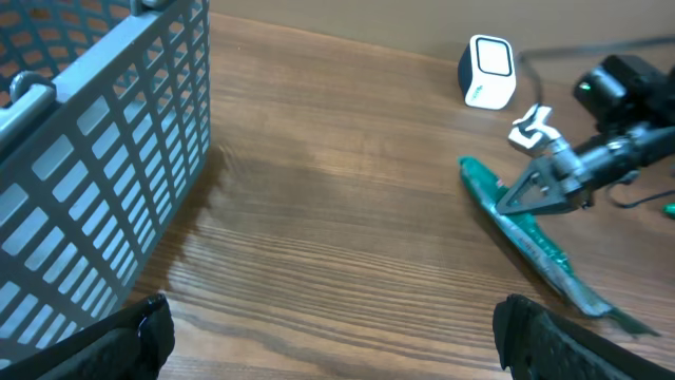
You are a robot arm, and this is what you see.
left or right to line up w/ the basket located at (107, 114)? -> left
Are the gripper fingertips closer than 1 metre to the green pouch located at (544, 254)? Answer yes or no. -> Yes.
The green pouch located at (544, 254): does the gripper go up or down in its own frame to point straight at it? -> down
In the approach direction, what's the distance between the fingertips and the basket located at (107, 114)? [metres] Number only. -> 0.153
